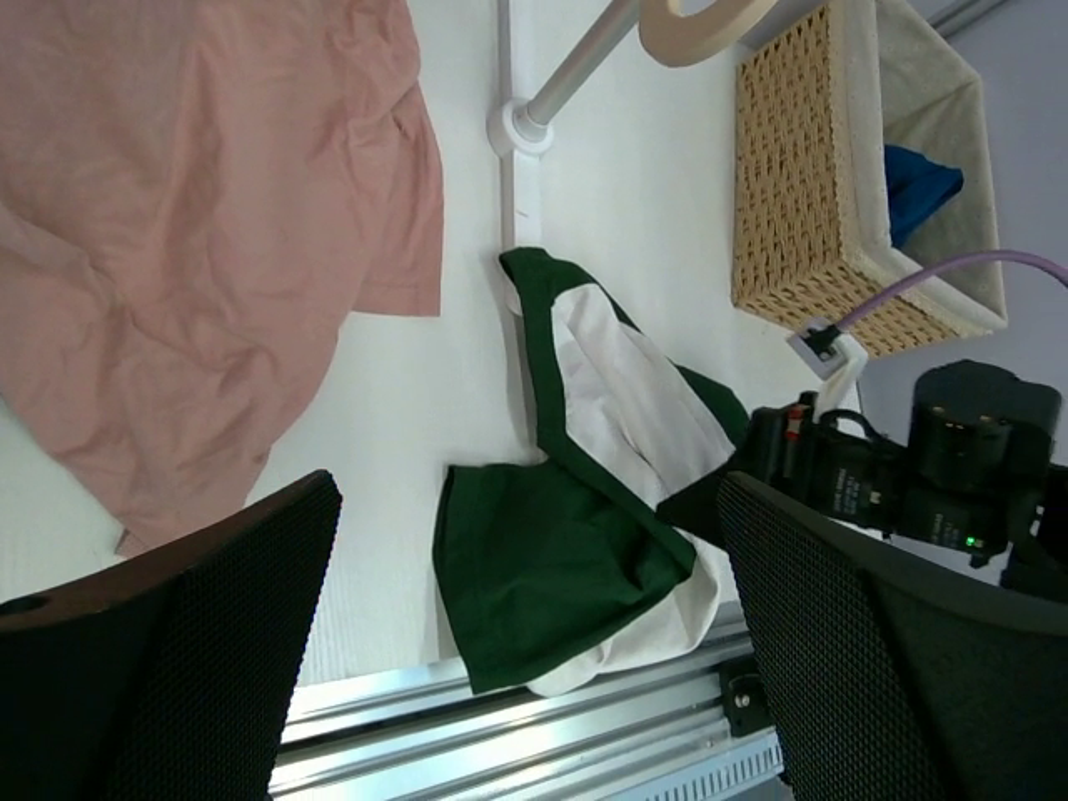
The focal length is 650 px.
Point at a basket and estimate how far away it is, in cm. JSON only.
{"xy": [861, 75], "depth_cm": 66.5}
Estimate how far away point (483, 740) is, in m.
0.49
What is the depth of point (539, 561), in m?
0.48
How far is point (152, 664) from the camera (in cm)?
7.8
